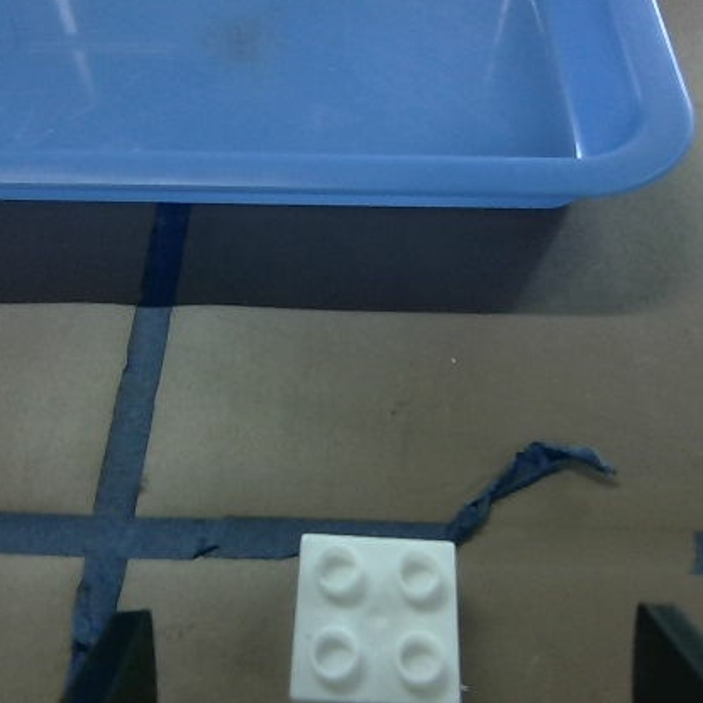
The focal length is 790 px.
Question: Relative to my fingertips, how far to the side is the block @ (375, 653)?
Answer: left by 3mm

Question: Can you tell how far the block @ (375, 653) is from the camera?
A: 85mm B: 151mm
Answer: B

